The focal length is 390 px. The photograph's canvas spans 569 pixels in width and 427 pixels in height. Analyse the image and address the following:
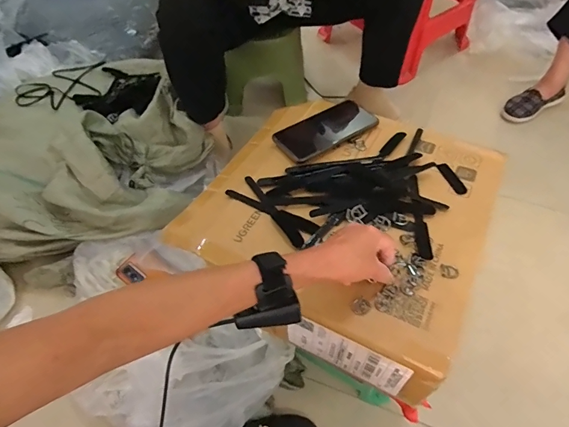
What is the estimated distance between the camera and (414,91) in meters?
1.167

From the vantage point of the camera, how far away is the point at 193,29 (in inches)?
30.34

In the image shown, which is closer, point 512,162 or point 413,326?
point 413,326

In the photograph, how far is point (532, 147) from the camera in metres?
1.117

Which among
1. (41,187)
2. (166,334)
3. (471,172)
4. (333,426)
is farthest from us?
(41,187)

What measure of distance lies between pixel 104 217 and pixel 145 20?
0.779m

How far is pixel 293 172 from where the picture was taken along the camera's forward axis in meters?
0.568

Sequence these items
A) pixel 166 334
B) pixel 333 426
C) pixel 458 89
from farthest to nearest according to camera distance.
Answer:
pixel 458 89 → pixel 333 426 → pixel 166 334

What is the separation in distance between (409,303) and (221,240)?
0.788 feet

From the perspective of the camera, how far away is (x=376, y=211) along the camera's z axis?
0.514 m

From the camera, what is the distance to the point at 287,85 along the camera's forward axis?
1174 millimetres

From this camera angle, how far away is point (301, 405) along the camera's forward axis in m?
0.718

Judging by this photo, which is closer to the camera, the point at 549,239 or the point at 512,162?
the point at 549,239

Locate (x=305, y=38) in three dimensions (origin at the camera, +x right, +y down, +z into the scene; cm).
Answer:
(7.4, -60.6, 133.2)

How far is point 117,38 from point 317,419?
117.5cm

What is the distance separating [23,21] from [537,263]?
155.3 cm

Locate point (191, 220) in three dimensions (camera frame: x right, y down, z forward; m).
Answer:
(-0.128, 0.010, 0.533)

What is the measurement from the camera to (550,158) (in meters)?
1.097

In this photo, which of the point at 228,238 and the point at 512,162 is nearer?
the point at 228,238

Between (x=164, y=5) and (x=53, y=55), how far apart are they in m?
0.585

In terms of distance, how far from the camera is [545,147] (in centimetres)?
111.5

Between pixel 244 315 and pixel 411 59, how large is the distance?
1.087 m

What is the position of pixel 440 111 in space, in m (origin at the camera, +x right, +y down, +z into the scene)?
(0.464, -0.303, 1.147)
